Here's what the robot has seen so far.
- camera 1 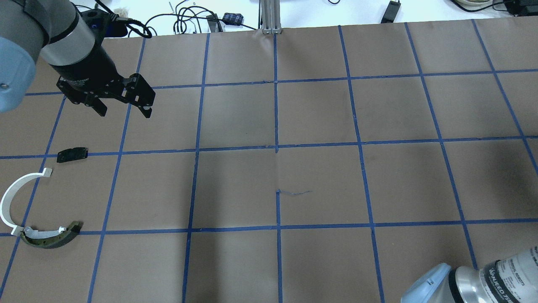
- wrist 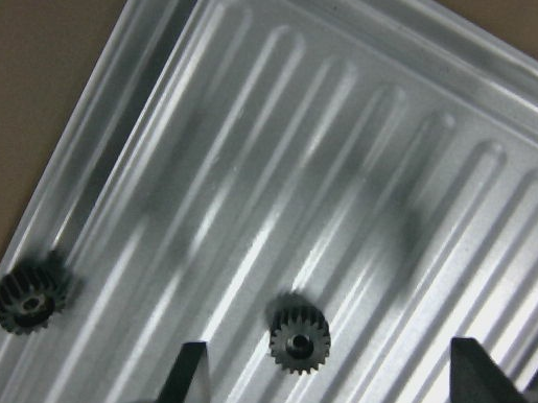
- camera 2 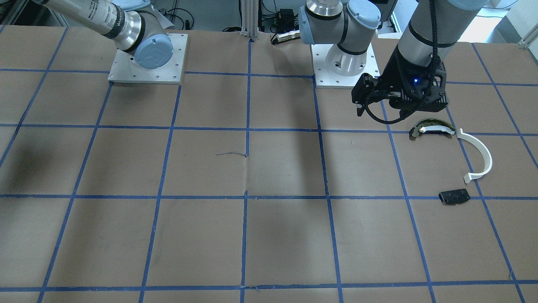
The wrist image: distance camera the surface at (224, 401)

0.187 meters

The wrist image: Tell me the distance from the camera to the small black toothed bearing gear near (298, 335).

0.173 meters

